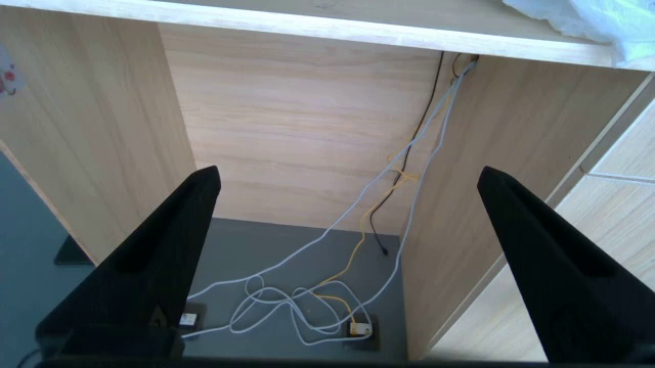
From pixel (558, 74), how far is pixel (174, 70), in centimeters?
85.2 centimeters
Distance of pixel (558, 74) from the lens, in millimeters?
516 millimeters
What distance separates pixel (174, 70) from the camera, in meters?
0.921 meters
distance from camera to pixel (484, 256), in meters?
0.684 meters
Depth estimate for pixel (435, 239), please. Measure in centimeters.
95.9 centimeters
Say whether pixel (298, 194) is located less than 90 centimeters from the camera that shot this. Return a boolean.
False
